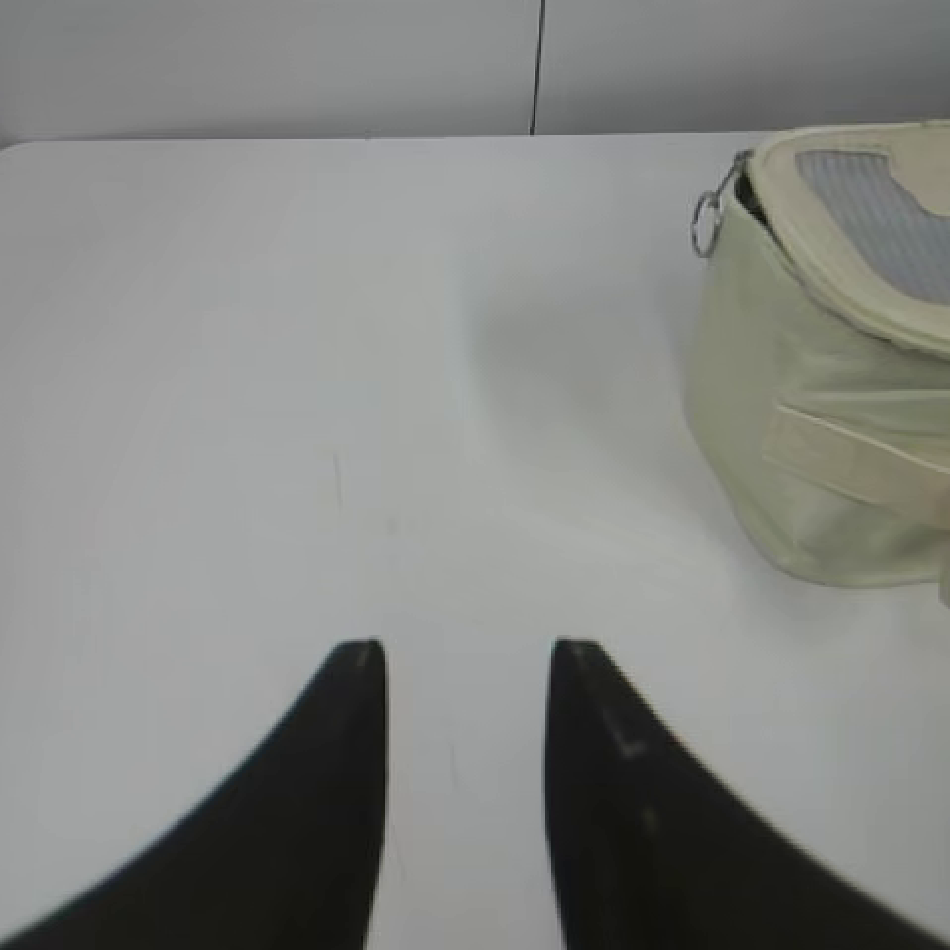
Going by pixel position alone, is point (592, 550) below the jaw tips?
No.
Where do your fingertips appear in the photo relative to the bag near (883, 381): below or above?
The fingertips appear below the bag near (883, 381) in the photo.
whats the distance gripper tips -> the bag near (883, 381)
It measures 24.7 cm.
